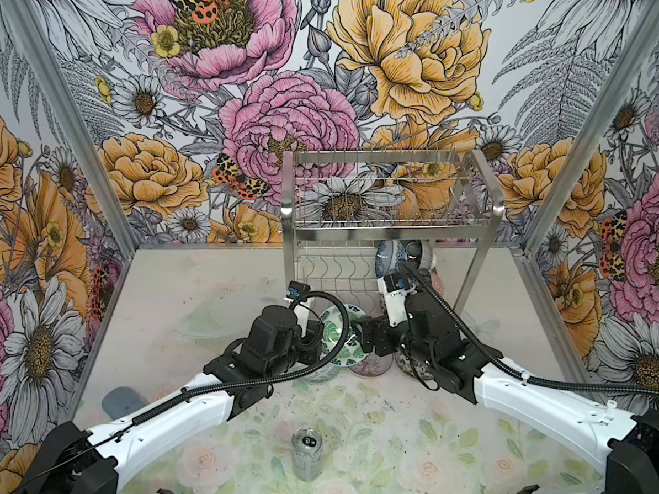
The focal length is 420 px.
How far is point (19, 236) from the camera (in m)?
0.79
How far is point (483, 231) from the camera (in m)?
0.78
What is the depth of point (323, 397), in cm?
93.2
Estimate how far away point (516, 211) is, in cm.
119.3
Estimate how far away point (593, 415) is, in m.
0.48
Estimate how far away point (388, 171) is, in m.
1.08
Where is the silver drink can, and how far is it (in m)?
(307, 441), 0.728 m
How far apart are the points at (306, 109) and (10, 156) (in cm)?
59.3
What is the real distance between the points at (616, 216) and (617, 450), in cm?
69.7
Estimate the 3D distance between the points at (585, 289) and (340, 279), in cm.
61.1
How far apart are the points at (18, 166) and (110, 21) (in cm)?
33.2
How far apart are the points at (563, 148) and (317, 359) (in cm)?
84.0
